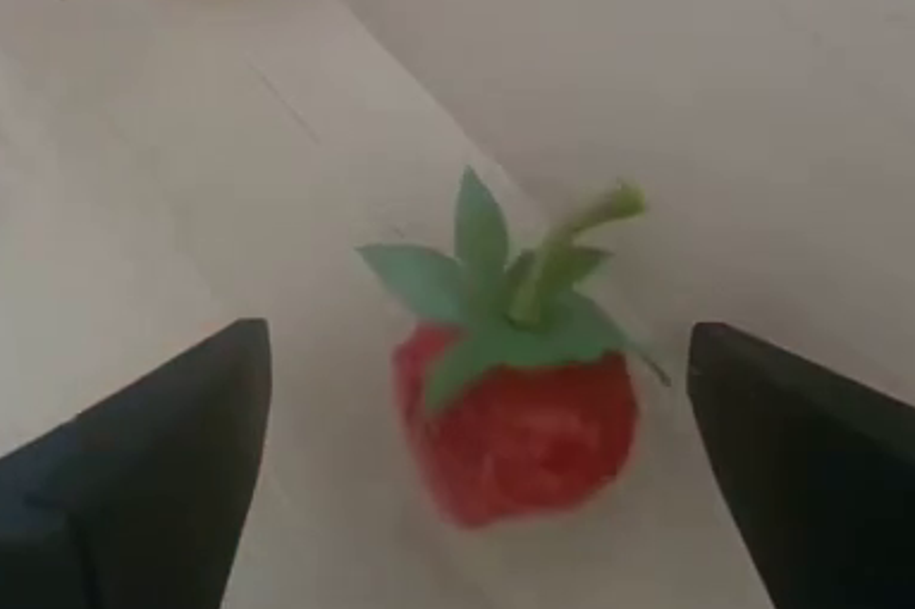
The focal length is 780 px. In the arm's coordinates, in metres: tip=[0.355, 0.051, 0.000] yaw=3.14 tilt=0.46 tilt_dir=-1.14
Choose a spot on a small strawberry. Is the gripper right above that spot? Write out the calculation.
Small strawberry: pixel (517, 402)
Spot straight below the gripper: (498, 364)
Error right in the picture ≈ 0.004 m
Error up in the picture ≈ -0.003 m
Picture right, in the arm's axes = (cos(yaw), sin(yaw)) = (cos(3.14), sin(3.14)) = (-1.000, 0.002)
Picture up, in the arm's axes = (-sin(yaw), cos(yaw)) = (-0.002, -1.000)
Move = error right × picture right + error up × picture up = 0.004 × (-1.000, 0.002) + (-0.003) × (-0.002, -1.000) = (-0.004, 0.003) m
New position = tip + move = (0.355, 0.051) + (-0.004, 0.003) = (0.351, 0.054) m
Length of the move = √((-0.004)² + 0.003²) = 0.005 m
Lined up (within 0.02 m)? 0.005 < 0.02, so yes
